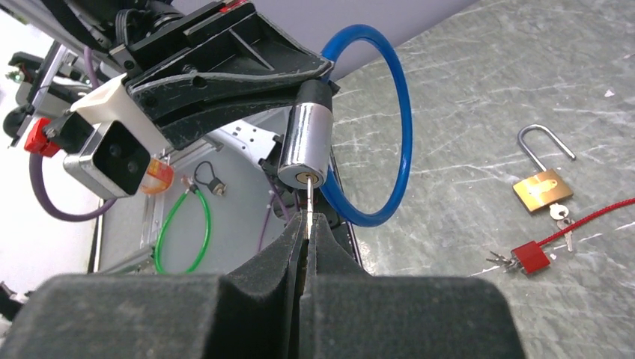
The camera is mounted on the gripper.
**Question:** What is the depth separation between the surface at x=215, y=124 and the surface at x=24, y=274, the farther of the two?
**Answer:** approx. 182.4 cm

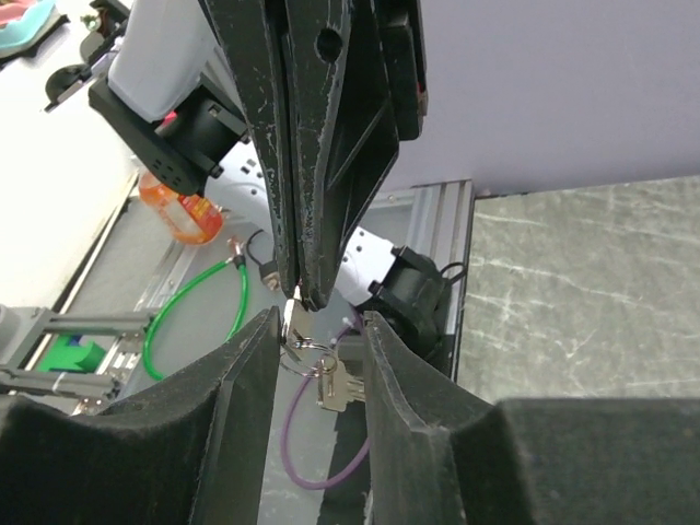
**Question:** What is the depth separation between the surface at x=400, y=72 and the surface at x=655, y=86, the farther of the two?
**Answer:** approx. 39.7 cm

